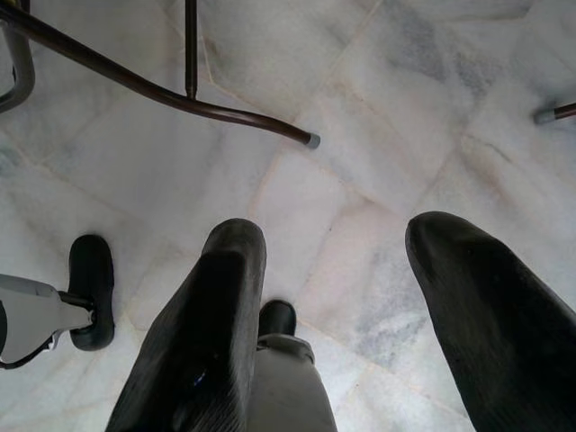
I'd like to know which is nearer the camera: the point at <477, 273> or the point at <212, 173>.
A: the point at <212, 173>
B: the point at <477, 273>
B
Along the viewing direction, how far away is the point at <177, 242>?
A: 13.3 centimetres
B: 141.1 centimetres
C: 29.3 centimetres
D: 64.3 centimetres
D
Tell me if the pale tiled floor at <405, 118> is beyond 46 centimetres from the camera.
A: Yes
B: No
A
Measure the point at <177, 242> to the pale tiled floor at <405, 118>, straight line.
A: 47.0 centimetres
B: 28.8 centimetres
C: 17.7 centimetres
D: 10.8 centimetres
A
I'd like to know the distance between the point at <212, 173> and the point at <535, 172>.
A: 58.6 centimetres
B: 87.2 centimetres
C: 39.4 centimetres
A
